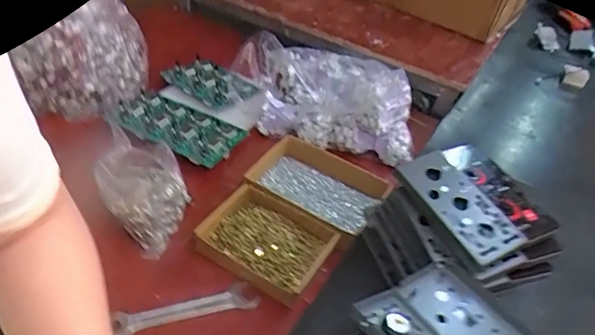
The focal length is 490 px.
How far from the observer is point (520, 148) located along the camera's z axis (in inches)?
38.42

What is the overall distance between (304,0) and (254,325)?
0.85 metres

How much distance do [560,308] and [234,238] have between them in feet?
1.65

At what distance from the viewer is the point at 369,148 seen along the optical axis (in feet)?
3.00

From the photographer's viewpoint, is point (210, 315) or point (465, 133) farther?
point (465, 133)

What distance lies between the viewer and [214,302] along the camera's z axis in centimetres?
65.0

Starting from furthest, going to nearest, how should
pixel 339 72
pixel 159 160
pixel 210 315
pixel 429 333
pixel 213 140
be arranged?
pixel 339 72, pixel 213 140, pixel 159 160, pixel 210 315, pixel 429 333

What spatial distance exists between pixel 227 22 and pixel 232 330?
795mm

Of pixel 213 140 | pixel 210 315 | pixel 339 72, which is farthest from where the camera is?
pixel 339 72

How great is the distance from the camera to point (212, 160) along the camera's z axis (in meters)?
0.83

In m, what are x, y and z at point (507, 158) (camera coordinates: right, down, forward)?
(0.412, -0.018, 0.956)

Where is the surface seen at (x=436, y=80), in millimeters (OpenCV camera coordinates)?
(283, -176, 986)

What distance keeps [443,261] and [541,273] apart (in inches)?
4.73

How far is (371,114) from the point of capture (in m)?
0.86

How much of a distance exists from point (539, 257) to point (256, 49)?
1.879ft

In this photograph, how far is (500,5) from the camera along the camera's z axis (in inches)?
43.89

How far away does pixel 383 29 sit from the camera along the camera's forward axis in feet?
3.58

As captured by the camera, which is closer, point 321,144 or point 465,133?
point 321,144

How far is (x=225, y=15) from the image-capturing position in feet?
3.90

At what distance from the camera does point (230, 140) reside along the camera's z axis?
878 mm

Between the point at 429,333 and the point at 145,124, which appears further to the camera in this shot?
the point at 145,124

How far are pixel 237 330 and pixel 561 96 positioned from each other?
0.95 metres

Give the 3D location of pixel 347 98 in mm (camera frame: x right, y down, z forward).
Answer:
(94, -130, 914)
